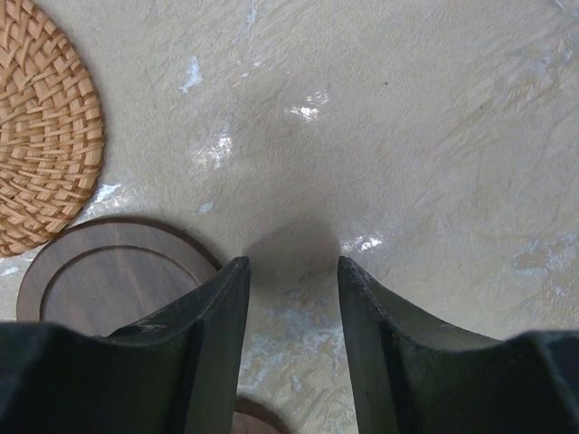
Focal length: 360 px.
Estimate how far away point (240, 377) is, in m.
0.17
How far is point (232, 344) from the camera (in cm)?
10.8
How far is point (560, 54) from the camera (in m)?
0.15
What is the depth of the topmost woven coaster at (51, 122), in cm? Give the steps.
Actual size ≈ 8.0 cm
Edge pixels: (51, 22), (51, 238)
Size in the image = 238 − 22 = 216 px
Distance = focal length × actual size / size in the image = 360 × 8.0 / 216 = 13.3 cm
